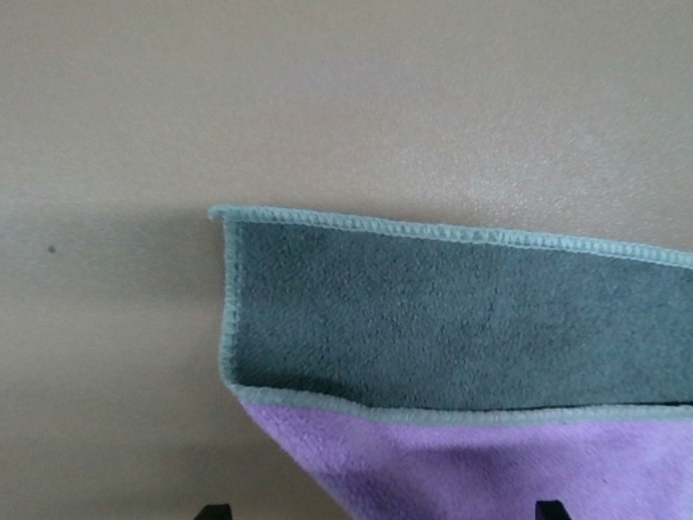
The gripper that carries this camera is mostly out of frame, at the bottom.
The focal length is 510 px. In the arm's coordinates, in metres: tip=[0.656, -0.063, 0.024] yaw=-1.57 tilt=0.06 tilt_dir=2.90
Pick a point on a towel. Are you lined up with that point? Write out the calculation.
Towel: at (367, 312)
Where the gripper would land: (389, 477)
Offset right in the image ≈ -0.007 m
Offset up in the image ≈ 0.058 m
Image right, in the arm's axes = (cos(yaw), sin(yaw)) = (cos(-1.57), sin(-1.57)) = (0.001, -1.000)
Image up, in the arm's axes = (-sin(yaw), cos(yaw)) = (1.000, 0.001)
Move = offset right · image right + offset up · image up = -0.007 · (0.001, -1.000) + 0.058 · (1.000, 0.001) = (0.058, 0.007) m
Target = tip + move = (0.656, -0.063) + (0.058, 0.007) = (0.714, -0.056) m
Length of the move = √(0.058² + 0.007²) = 0.058 m
Lined up (within 0.02 m)? 0.058 ≥ 0.02, so no
